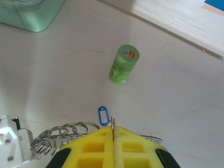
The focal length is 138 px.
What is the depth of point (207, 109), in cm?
40.1
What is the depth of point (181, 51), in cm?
49.6
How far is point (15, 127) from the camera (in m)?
0.164
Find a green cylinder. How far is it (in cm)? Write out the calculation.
Pixel: (123, 66)
Edges: (113, 60), (133, 68)
Apparent size = sqrt((133 - 113)^2 + (68 - 60)^2) = 22 px
Physical size ≈ 4.7 cm
Depth = focal length * physical size / apparent size = 138 * 4.7 / 22 = 29.5 cm
